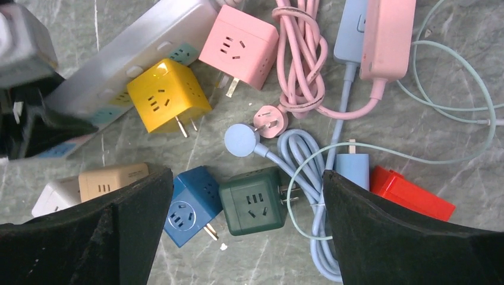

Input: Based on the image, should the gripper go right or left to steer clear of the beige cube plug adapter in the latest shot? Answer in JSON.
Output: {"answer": "right"}
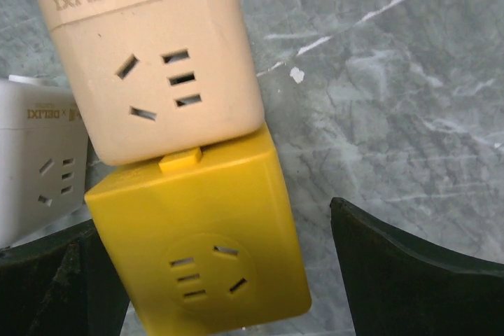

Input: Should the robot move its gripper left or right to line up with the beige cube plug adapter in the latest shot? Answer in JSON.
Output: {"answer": "left"}
